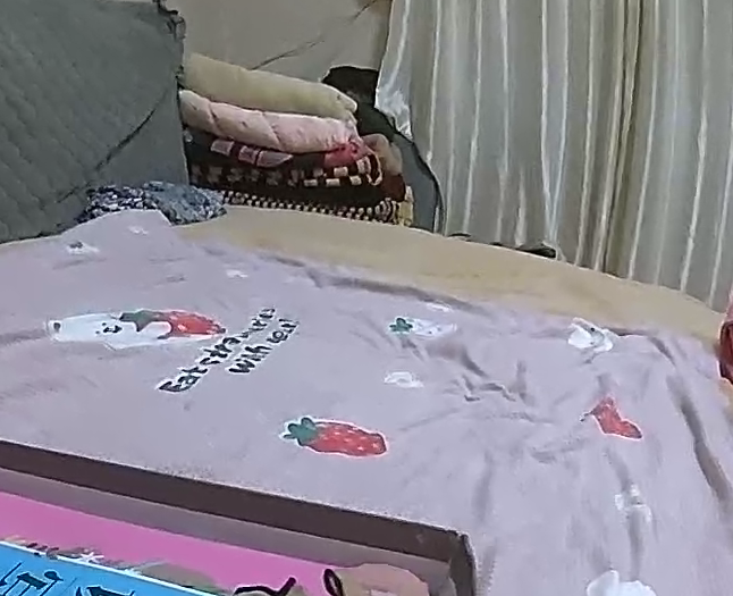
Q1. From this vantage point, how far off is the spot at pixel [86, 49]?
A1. 1.45 m.

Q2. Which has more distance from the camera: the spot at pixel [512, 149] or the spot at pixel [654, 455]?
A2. The spot at pixel [512, 149].

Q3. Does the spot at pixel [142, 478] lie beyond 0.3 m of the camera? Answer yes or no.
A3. Yes.

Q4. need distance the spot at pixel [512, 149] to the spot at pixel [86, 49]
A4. 1.78 m.

